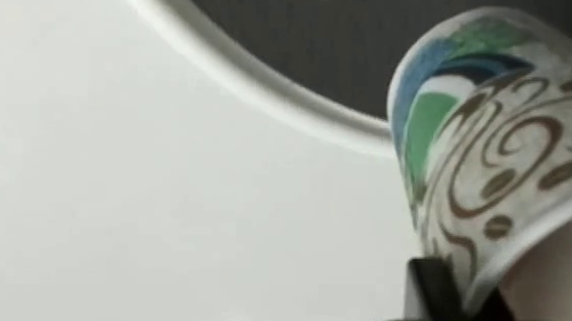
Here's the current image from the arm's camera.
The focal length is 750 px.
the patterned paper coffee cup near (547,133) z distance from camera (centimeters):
15.3
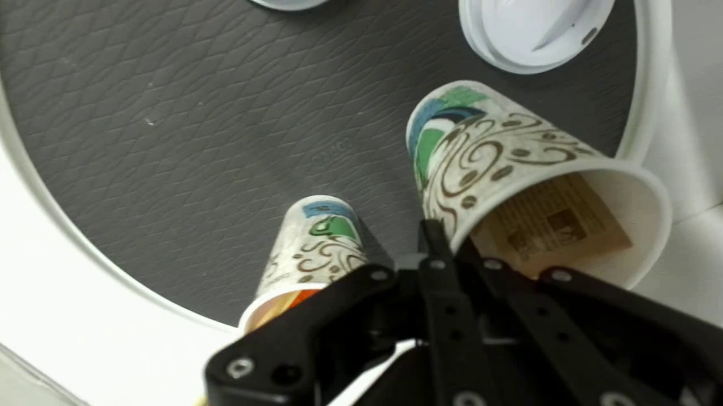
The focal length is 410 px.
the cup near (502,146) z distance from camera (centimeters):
15.2
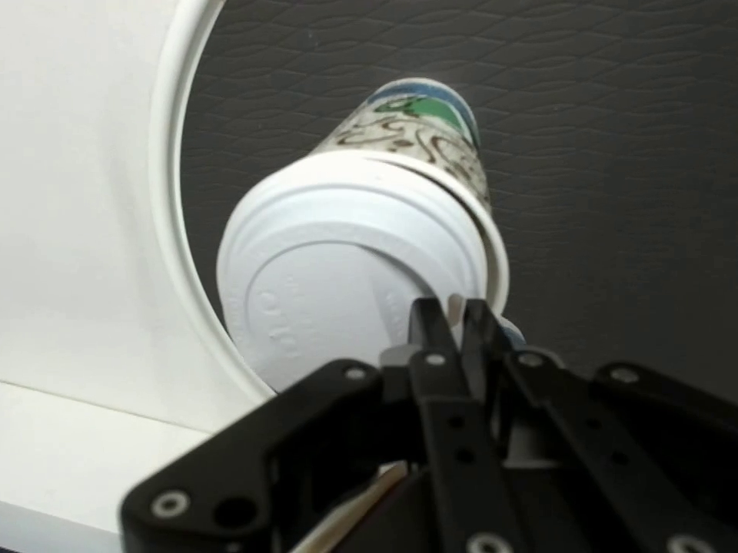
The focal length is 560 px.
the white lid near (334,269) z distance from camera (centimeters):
16.6
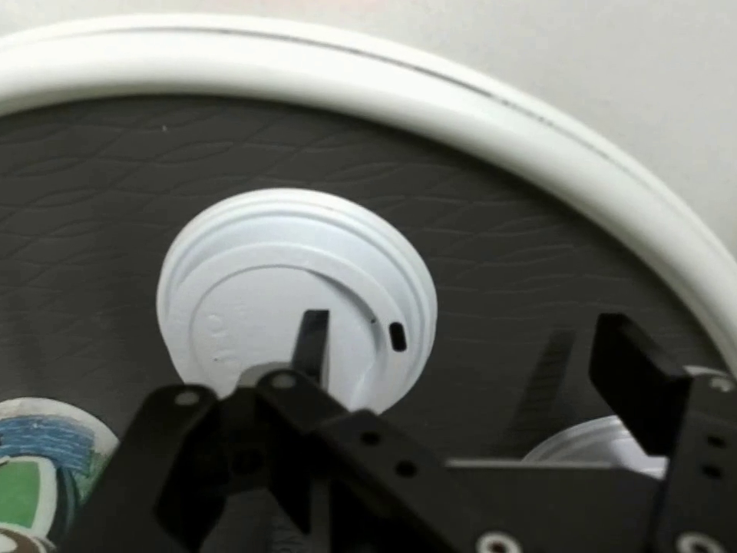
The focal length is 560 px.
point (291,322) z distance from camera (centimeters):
16.8
